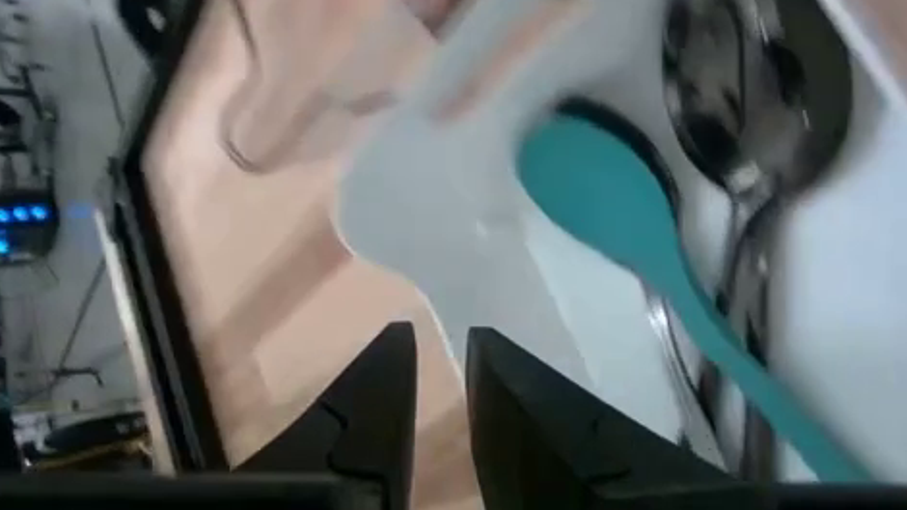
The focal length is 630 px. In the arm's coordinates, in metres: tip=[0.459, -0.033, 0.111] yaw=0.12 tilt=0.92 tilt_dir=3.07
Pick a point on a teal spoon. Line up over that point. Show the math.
Teal spoon: at (614, 211)
Going straight down, the gripper lands at: (731, 260)
Error right in the image ≈ -0.030 m
Error up in the image ≈ 0.011 m
Image right, in the arm's axes = (cos(yaw), sin(yaw)) = (cos(0.12), sin(0.12)) = (0.993, 0.120)
Image up, in the arm's axes = (-sin(yaw), cos(yaw)) = (-0.120, 0.993)
Move = error right * image right + error up * image up = -0.030 * (0.993, 0.120) + 0.011 * (-0.120, 0.993) = (-0.031, 0.007) m
New position = tip + move = (0.459, -0.033) + (-0.031, 0.007) = (0.428, -0.026) m
Length of the move = sqrt((-0.031)^2 + 0.007^2) = 0.032 m
Lined up already (within 0.02 m)? 0.032 >= 0.02, so no
